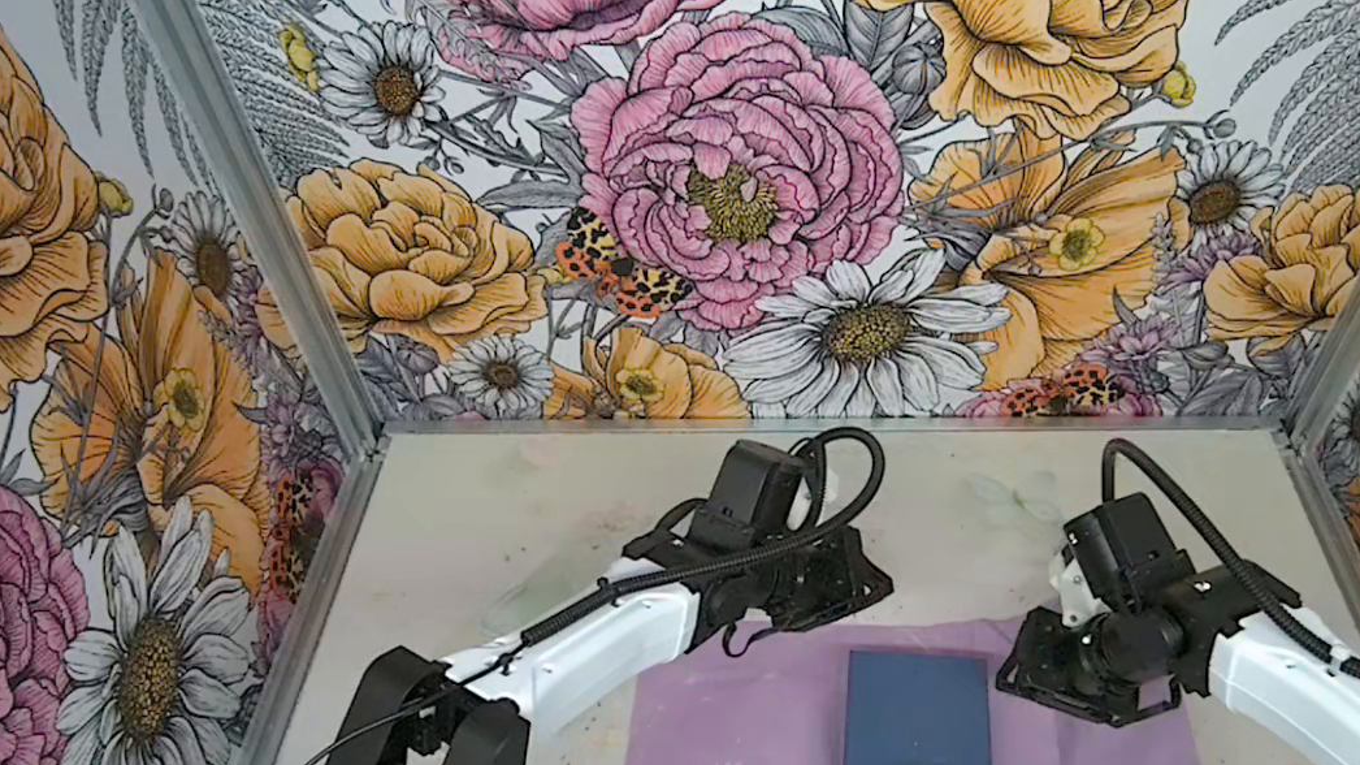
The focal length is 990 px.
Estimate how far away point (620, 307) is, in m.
1.15
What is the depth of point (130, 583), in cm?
84.5
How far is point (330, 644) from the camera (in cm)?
105.0
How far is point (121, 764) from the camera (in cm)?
82.9
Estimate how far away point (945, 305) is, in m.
1.15
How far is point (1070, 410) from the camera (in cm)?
128.9
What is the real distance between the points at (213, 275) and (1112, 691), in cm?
92.0
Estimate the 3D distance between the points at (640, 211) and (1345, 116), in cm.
72.2
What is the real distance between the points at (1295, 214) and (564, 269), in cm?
80.4
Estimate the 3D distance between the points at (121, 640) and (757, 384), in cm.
71.7
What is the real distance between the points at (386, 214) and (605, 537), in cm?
41.9
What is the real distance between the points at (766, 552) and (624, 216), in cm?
49.0
